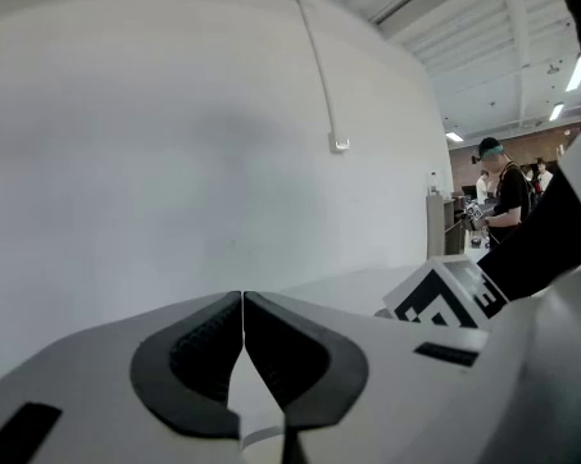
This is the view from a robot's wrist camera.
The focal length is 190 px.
Input: Compute the depth of the white wall @ [92, 151] in camera coordinates. Roughly is fine.
Output: Approximately 31 centimetres
Input: Tell me if pixel [402, 159] is farther away than pixel [354, 154]. Reply YES or NO.
Output: YES
Input: How much distance lies between pixel [157, 224] and the white wall @ [92, 151], point to point? Roughly is fine.
Output: Approximately 27 centimetres
Input: How far apart are pixel [244, 169] and pixel [172, 277] in real space, point to point? Roughly is fine.
Output: Approximately 38 centimetres
Input: What is the true 3D distance from pixel [354, 154] to pixel [317, 41]? Roughly is fine.
Output: Approximately 60 centimetres
Input: Straight-line distance, pixel [291, 171] to pixel [402, 159]? Roughly is fine.
Output: Approximately 81 centimetres
Input: depth of pixel [317, 41]
Roughly is fine.
Output: Approximately 69 centimetres
